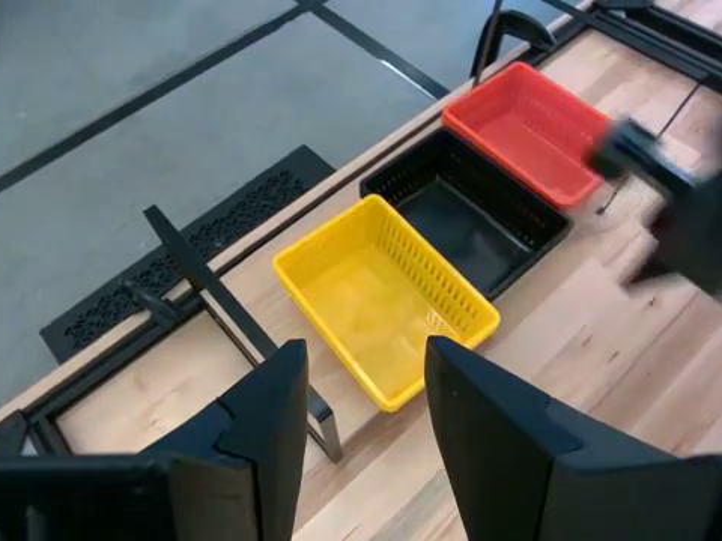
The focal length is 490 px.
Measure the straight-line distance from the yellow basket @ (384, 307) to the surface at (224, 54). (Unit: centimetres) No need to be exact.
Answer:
190 cm
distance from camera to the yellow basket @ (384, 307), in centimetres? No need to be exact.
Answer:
45 cm
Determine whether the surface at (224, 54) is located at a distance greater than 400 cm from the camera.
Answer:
no
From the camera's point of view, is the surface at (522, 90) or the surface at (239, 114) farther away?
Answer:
the surface at (239, 114)
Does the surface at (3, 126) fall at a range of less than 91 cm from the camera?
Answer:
no
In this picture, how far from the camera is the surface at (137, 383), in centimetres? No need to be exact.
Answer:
46 cm
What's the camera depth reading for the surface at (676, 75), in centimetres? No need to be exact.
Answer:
69 cm
